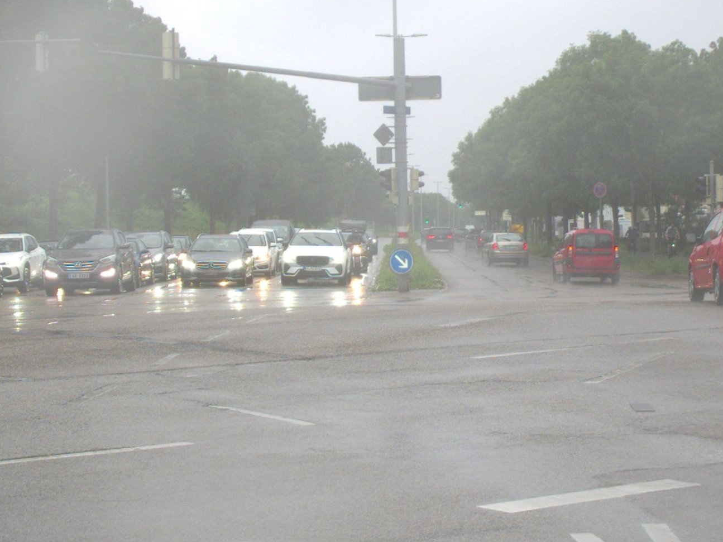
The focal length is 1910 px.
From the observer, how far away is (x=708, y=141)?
225 ft

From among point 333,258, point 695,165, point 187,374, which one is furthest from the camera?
point 695,165

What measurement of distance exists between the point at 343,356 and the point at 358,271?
1454 inches

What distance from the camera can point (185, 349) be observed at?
19.8 meters

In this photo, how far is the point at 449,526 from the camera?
9.39 metres

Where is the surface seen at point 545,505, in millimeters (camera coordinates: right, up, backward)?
(960, -1218, -9984)

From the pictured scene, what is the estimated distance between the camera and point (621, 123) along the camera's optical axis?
69.5 m

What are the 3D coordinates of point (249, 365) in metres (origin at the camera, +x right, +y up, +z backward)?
(-1.04, -0.88, -17.83)

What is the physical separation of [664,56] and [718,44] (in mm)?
7291

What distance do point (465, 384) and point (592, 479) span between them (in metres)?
5.39

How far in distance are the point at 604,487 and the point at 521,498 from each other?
1.92 feet

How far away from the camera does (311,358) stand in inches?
727

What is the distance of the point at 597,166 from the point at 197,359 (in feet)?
203

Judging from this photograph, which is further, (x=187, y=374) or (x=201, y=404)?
(x=187, y=374)

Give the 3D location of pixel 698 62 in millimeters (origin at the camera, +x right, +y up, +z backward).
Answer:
(12415, 7623, -70207)

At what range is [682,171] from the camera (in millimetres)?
70289

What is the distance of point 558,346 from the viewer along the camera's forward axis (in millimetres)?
19714

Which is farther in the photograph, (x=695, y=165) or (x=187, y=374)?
(x=695, y=165)

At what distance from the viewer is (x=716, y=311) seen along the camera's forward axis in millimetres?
24530

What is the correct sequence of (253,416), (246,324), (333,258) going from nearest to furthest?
(253,416) → (246,324) → (333,258)

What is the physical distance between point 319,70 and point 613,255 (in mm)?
13021

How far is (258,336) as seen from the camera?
21.2 metres

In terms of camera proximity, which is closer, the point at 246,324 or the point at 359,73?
the point at 246,324
